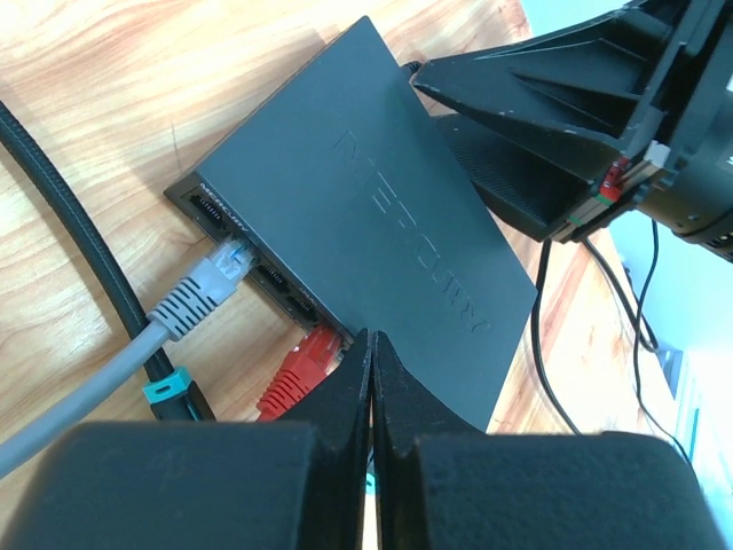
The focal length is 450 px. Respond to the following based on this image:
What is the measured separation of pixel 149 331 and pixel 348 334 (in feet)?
0.201

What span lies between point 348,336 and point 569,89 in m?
0.121

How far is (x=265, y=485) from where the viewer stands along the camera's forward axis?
31 mm

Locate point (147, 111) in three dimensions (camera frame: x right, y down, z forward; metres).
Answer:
(-0.069, -0.051, 0.135)

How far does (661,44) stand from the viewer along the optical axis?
0.166m

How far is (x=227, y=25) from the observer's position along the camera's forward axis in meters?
0.156

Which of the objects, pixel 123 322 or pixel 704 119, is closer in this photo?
pixel 123 322

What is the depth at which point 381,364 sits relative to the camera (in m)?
0.107

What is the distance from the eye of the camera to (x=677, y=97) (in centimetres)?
16.7

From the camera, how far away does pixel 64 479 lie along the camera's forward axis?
0.031 meters

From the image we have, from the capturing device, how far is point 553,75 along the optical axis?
170 millimetres

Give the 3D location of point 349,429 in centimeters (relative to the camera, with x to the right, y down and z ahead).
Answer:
(-0.4, 2.4, 7.1)

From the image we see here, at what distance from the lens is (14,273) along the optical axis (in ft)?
0.363

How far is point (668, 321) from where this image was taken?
1.646 feet

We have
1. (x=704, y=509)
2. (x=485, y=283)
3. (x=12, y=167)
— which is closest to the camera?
(x=704, y=509)

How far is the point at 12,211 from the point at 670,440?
0.556 meters

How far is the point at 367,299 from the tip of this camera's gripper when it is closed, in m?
0.015

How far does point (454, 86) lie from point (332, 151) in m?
0.057

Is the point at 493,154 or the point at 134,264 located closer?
the point at 134,264

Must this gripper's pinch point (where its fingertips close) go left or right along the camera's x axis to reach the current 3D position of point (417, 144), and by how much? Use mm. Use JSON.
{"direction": "right", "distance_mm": 19}

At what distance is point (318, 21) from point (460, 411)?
173 millimetres

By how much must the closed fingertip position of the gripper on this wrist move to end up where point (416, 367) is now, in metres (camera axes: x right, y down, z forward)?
(0.017, 0.013, 0.022)

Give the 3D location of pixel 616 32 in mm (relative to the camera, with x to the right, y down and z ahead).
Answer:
(94, -95, 171)

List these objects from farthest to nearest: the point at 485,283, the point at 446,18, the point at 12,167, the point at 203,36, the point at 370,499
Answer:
the point at 446,18 → the point at 485,283 → the point at 203,36 → the point at 12,167 → the point at 370,499

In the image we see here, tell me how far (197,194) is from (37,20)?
6.0 cm

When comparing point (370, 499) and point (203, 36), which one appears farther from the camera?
point (203, 36)

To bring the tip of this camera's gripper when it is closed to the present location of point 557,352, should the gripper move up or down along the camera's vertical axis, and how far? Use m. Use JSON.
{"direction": "down", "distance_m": 0.030}
